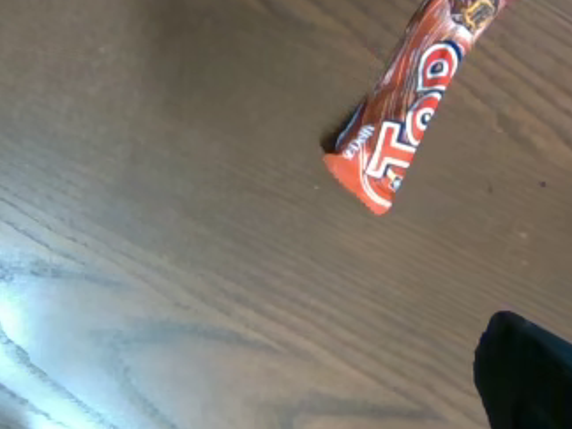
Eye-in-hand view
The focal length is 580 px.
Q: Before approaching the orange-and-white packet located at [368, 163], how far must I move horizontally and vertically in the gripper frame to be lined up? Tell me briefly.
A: Shift 96mm to the right and 85mm down.
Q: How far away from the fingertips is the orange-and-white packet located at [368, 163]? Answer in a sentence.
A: Measured at the fingertips, my distance to the orange-and-white packet is 256mm.
